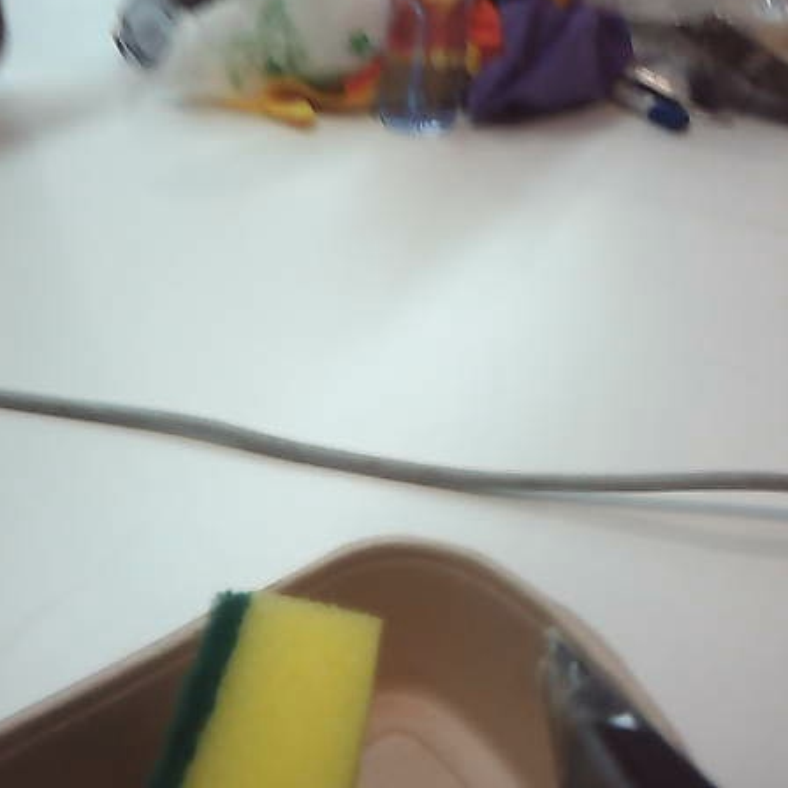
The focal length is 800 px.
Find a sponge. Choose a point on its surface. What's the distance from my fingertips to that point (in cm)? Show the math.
Where the fingertips would meet: at (232, 688), depth ≈ 9.5 cm
Sponge: at (273, 700), depth ≈ 12.9 cm
Forward = object depth - fingertip depth = 12.9 - 9.5 = 3.4 cm
Right of the fingertips ≈ 0.3 cm
Down from the fingertips ≈ 1.6 cm
Total distance = √(forward² + right² + down²) = √(3.4² + 0.3² + 1.6²) = 3.8 cm
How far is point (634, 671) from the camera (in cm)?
25.1
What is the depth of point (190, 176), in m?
0.551
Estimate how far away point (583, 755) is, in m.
0.082
